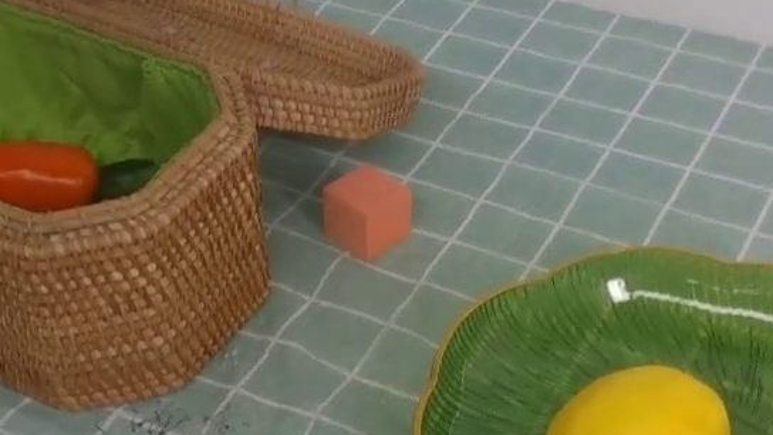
What depth does the camera see the salmon-pink cube at?
(A) 42.0 cm
(B) 72.2 cm
B
How far should the jaws open to grab the salmon-pink cube?
(A) 17.0 cm
(B) 9.2 cm
(C) 2.7 cm
(D) 5.0 cm
D
